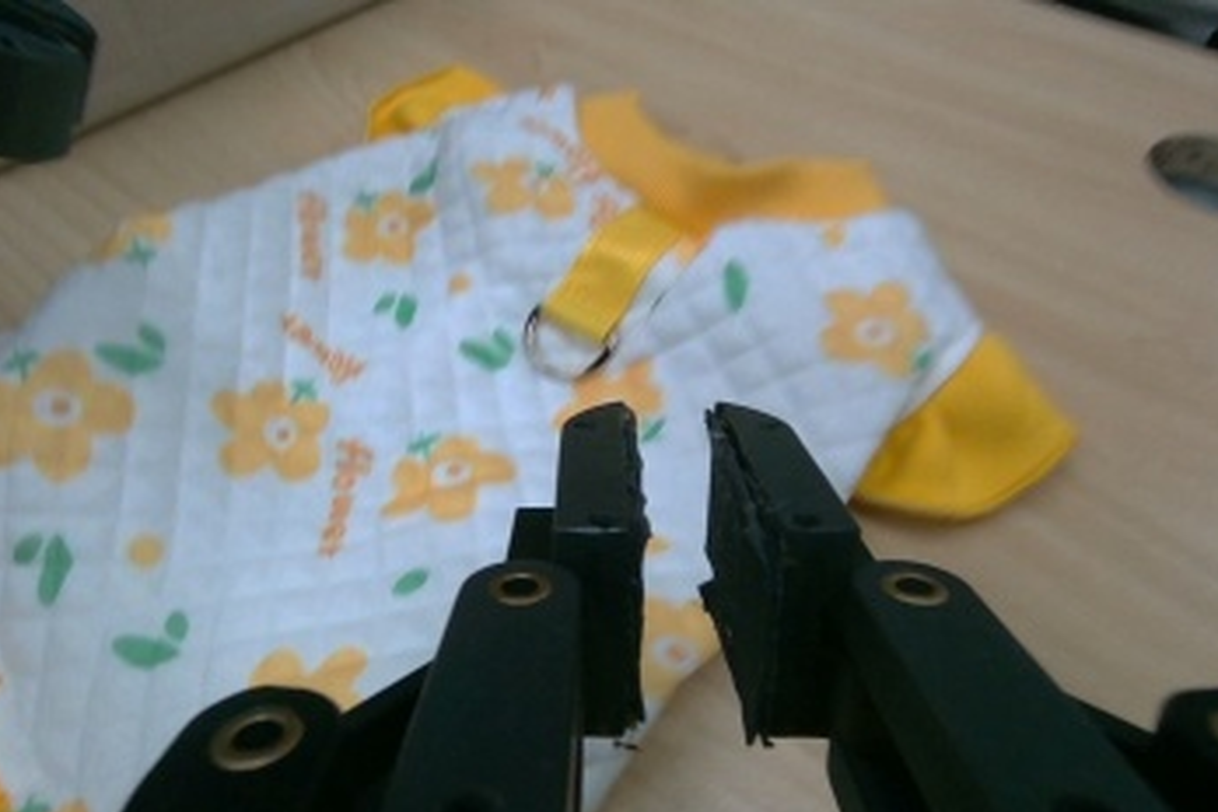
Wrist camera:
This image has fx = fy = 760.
Say how far the yellow sleeve cuff located at [988, 435] is from the small yellow-and-white garment located at [222, 463]. Give it in centimeters. Answer: 18.5 cm
To grasp the yellow sleeve cuff located at [988, 435], what opening width is needed in centimeters? Answer: 2.8 cm
